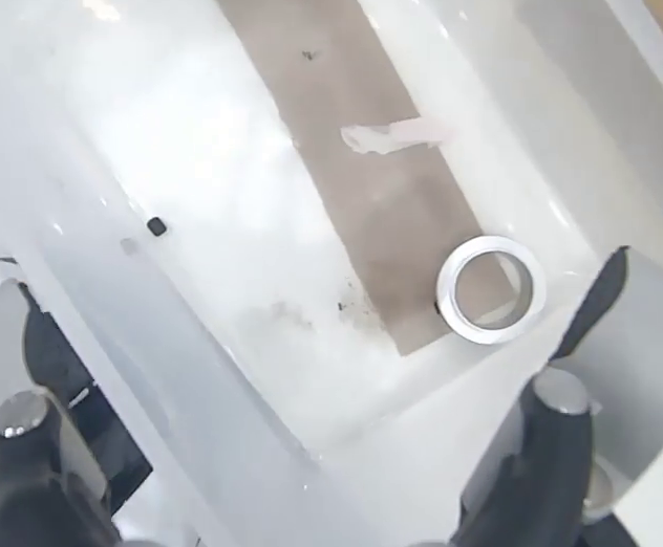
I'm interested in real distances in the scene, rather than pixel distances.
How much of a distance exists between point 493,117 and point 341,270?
0.334 ft

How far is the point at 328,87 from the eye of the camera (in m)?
0.24

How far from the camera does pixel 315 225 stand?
0.792ft

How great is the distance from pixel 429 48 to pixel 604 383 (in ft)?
0.64

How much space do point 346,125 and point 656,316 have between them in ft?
0.57

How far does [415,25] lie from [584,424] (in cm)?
21.0

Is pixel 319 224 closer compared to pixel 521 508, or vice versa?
pixel 521 508

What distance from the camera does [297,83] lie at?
0.774ft

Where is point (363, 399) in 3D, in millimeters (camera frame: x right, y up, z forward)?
(16, -61, 249)

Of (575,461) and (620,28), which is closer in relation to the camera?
(575,461)

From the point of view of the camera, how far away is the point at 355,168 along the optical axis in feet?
0.79

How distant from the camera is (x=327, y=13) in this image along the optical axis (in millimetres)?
234

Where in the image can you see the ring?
(490, 288)

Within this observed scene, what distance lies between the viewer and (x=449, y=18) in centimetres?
23.6

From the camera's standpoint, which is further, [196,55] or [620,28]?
[196,55]

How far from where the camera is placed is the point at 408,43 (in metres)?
0.24

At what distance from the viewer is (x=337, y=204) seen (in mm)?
241

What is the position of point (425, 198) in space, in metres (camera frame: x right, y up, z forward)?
(0.045, 0.036, 0.242)
